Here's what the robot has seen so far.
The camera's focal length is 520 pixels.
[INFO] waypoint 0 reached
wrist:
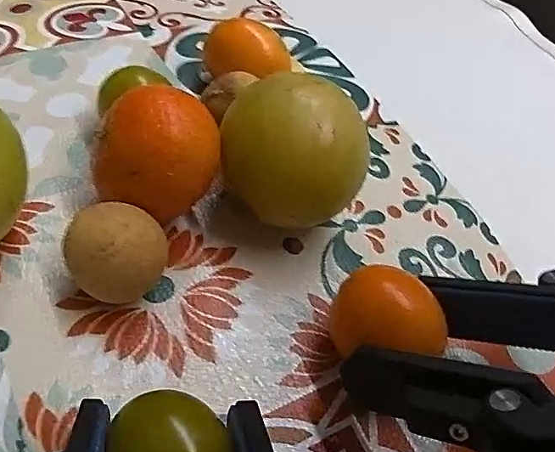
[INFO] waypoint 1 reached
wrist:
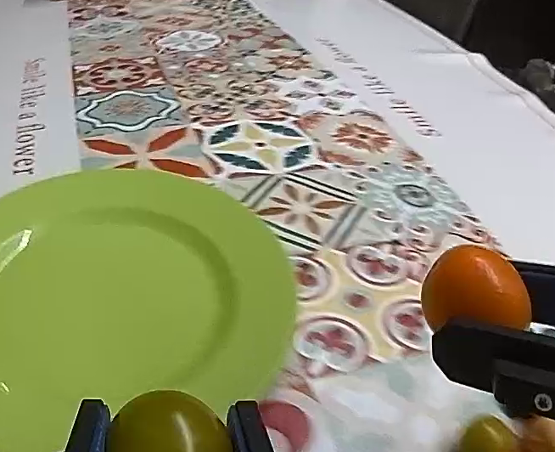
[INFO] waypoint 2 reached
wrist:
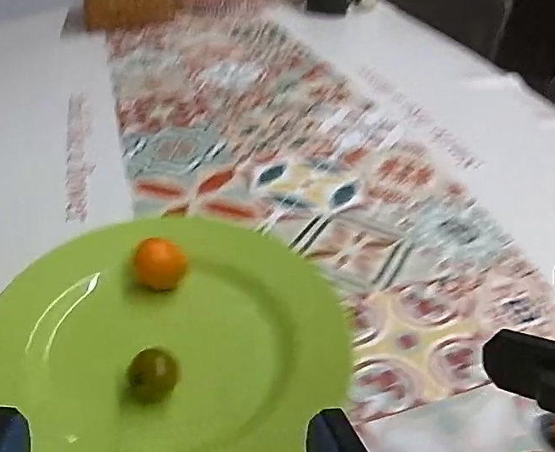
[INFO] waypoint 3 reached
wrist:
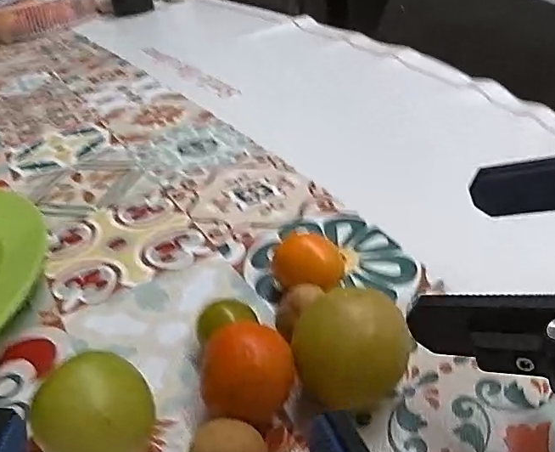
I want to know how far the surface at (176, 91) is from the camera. roughly 54.3 centimetres
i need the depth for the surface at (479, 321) roughly 12.6 centimetres
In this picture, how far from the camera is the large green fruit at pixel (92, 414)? roughly 16.5 centimetres
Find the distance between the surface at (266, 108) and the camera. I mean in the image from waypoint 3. roughly 48.5 centimetres
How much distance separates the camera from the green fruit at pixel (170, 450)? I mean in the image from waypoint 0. roughly 9.7 centimetres
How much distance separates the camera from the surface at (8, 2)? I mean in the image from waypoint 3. roughly 100.9 centimetres
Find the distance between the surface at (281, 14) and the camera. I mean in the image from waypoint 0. roughly 28.6 centimetres
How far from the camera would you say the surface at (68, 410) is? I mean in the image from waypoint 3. roughly 16.3 centimetres
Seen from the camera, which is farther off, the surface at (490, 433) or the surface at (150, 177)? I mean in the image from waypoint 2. the surface at (150, 177)
